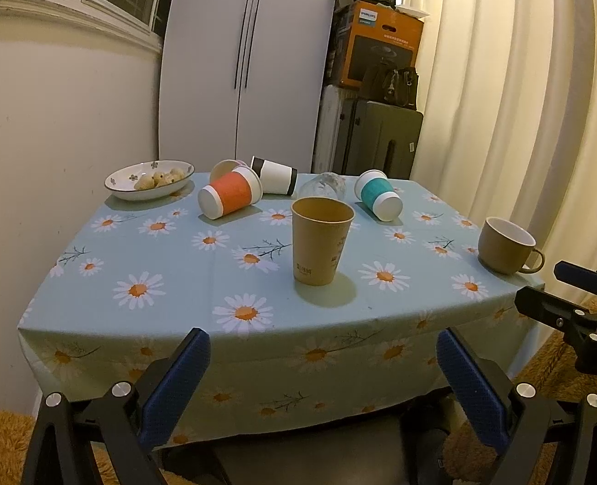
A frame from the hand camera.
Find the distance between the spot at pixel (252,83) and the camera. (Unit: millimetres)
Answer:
about 1525 millimeters
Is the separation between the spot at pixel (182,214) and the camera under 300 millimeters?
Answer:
no
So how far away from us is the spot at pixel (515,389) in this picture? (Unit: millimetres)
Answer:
about 55 millimeters
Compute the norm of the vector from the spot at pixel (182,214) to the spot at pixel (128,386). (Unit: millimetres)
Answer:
about 435 millimeters
